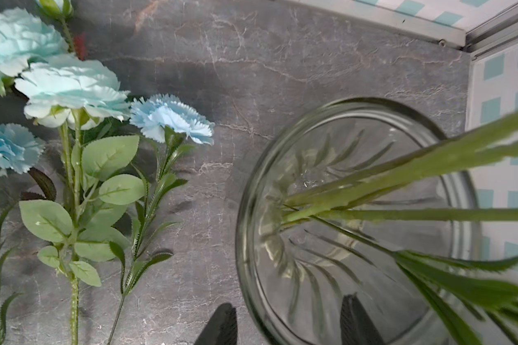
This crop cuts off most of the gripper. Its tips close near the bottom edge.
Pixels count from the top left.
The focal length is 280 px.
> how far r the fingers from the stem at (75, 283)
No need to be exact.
Looks like 25 centimetres.
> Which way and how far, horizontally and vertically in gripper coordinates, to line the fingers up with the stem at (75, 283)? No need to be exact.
Move the gripper 19 centimetres to the left and 11 centimetres down.
